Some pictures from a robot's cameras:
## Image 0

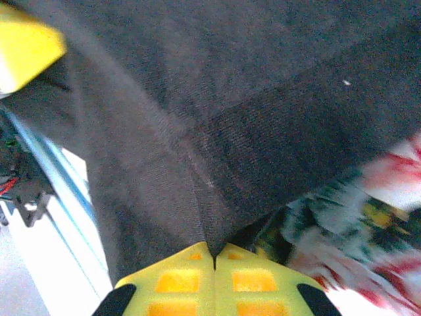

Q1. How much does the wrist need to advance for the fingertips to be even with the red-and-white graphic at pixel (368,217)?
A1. 0.5 cm

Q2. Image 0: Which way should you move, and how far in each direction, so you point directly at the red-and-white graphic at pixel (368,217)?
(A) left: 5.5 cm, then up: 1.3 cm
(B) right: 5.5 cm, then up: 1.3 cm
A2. B

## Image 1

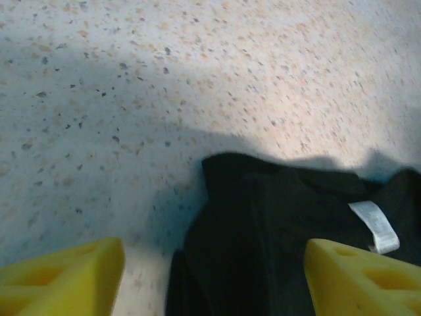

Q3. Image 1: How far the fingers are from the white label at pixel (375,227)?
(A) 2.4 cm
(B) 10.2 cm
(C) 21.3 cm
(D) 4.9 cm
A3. B

